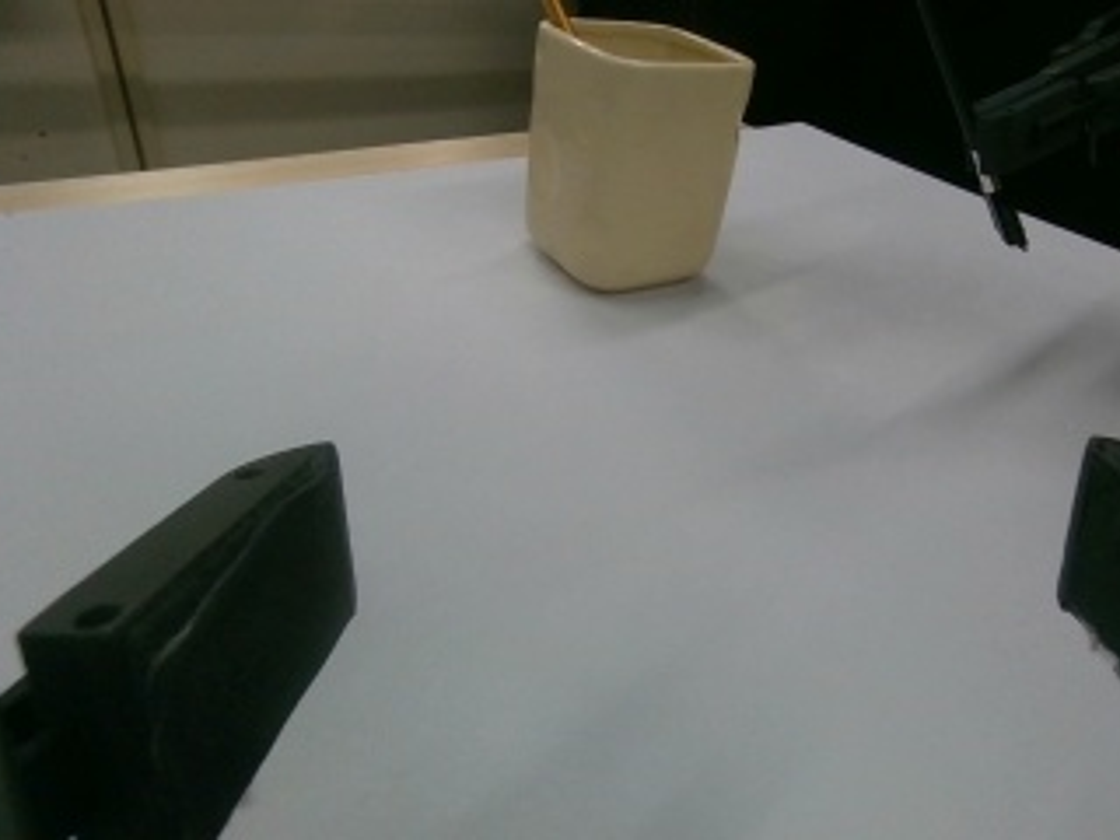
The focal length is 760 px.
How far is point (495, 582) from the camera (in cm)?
22.5
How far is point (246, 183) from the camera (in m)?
0.468
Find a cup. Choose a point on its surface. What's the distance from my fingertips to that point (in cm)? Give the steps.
Where the fingertips would meet: pixel (695, 471), depth ≈ 11.4 cm
Cup: pixel (642, 89), depth ≈ 31.5 cm
Forward = object depth - fingertip depth = 31.5 - 11.4 = 20.1 cm
Right of the fingertips ≈ -0.5 cm
Down from the fingertips ≈ -14.6 cm
Total distance = √(forward² + right² + down²) = √(20.1² + (-0.5)² + (-14.6)²) = 24.8 cm
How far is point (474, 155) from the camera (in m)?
0.561
